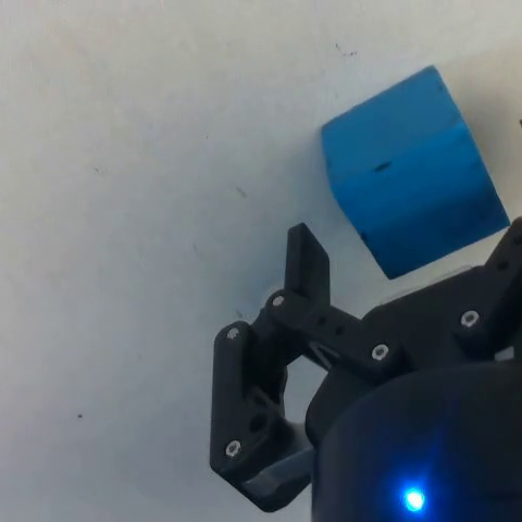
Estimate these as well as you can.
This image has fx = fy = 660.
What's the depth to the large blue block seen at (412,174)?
I'd estimate 8.7in.

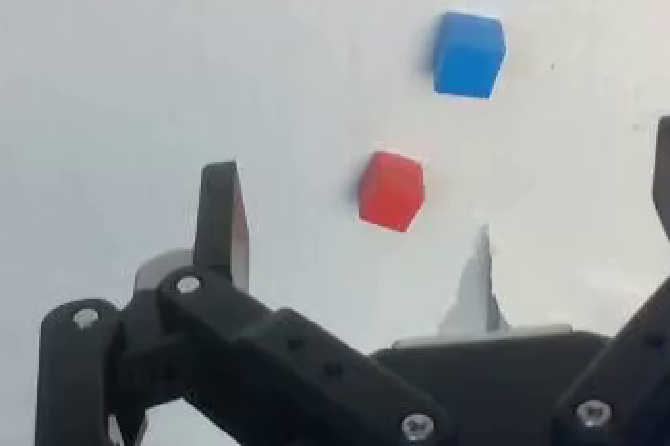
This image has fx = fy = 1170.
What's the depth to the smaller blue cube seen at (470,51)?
I'd estimate 22.7in.

